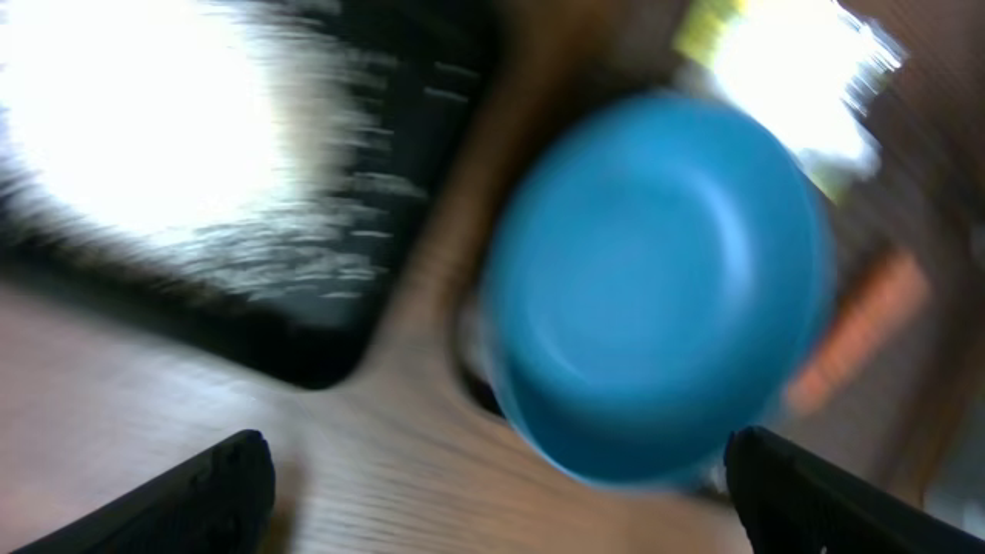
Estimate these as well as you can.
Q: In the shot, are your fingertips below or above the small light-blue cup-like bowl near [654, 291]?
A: below
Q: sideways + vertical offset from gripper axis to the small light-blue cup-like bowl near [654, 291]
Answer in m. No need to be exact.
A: 0.10 metres right, 0.07 metres down
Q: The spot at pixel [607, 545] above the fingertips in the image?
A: no
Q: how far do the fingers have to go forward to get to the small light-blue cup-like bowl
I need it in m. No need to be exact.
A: approximately 0.20 metres
